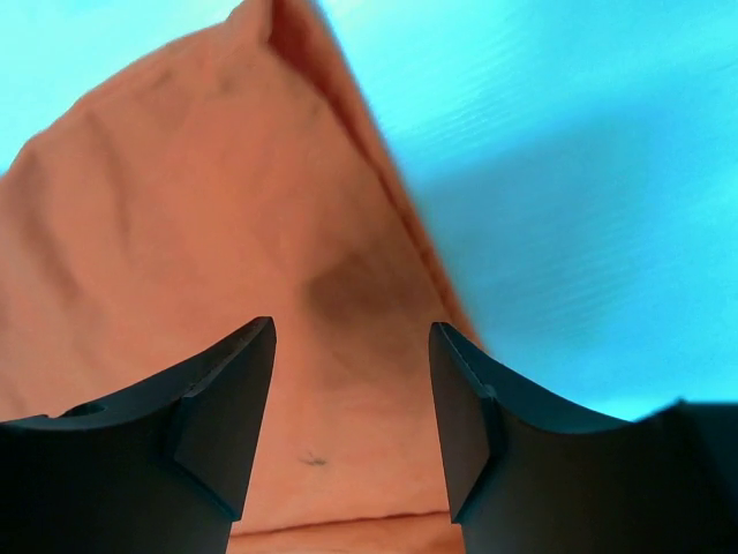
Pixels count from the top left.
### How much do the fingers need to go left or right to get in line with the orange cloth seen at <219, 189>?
0.047 meters to the left

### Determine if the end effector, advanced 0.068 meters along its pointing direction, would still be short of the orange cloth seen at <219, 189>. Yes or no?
no

